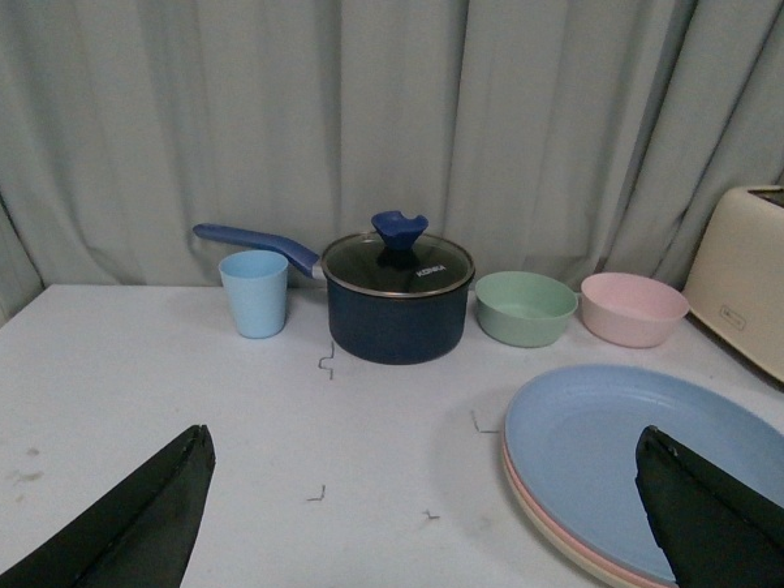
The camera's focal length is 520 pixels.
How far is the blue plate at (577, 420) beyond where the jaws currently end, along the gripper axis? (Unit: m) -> 0.288 m
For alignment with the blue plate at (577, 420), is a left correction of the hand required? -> nope
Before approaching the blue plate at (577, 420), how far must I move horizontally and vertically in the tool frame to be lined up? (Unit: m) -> 0.185 m to the right and 0.247 m down
